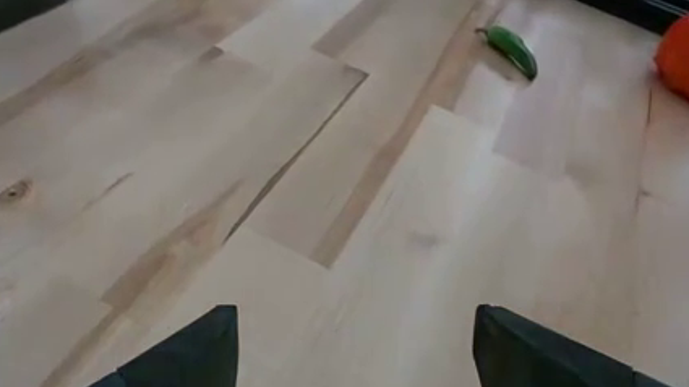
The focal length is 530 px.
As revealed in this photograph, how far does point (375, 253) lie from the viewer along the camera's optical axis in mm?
235

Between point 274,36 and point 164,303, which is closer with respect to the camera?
point 164,303

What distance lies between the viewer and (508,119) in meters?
0.344

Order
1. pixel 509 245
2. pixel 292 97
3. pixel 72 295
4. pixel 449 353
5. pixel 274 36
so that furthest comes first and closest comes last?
pixel 274 36 > pixel 292 97 > pixel 509 245 > pixel 449 353 > pixel 72 295

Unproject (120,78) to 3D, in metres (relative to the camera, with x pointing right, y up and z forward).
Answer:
(-0.119, 0.061, 0.276)

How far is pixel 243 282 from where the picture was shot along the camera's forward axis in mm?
206

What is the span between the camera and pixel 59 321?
174 mm

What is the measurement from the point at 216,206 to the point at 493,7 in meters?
0.338

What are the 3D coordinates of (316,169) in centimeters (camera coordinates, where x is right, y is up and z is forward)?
(-1.4, 1.2, 26.5)

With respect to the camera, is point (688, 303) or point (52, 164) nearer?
point (52, 164)

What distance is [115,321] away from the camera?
180mm

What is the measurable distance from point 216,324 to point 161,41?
259mm

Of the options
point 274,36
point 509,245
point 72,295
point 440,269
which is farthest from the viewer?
point 274,36

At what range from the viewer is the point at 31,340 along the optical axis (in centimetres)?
16.7

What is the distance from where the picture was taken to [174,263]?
0.670ft

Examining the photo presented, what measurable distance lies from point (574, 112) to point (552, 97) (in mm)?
18

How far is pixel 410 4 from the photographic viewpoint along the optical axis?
42.9 centimetres

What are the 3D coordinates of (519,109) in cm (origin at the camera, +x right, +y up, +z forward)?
(11.4, 5.4, 35.6)

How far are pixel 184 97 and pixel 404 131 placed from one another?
12.3cm

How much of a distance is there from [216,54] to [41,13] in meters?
0.101

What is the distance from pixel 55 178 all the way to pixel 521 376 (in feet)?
0.673

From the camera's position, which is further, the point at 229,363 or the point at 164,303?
the point at 164,303

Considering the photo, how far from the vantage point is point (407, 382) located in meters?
0.194
